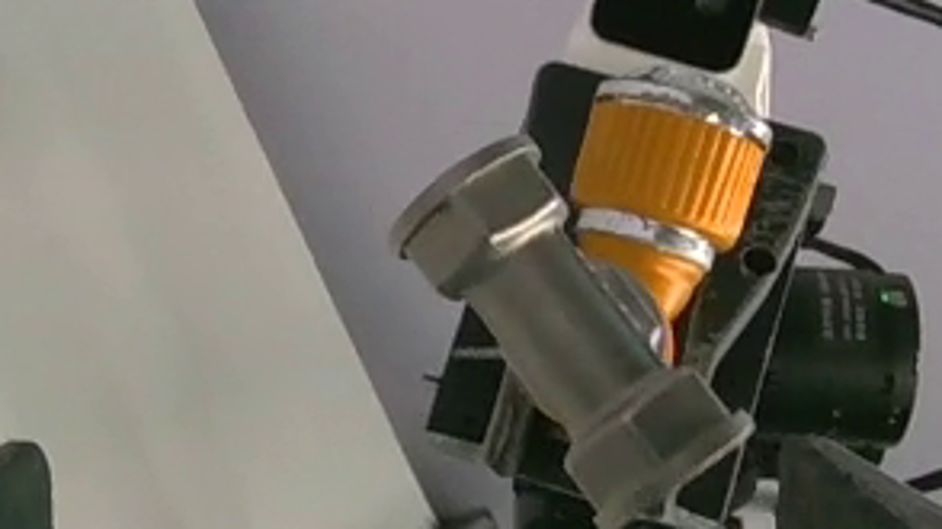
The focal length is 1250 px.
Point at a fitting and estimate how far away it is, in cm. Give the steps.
Pixel: (568, 344)
Opposite edges: (439, 175), (684, 484)
Size in the image = √((684 - 439)² + (484 - 175)²) = 394 px
Actual size ≈ 5.2 cm
Depth = focal length · actual size / size in the image = 1250 · 5.2 / 394 = 16.5 cm
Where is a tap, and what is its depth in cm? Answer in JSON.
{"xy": [664, 184], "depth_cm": 25.3}
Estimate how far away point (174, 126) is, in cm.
81.4
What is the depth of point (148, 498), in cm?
67.3
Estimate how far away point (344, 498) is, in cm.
81.6
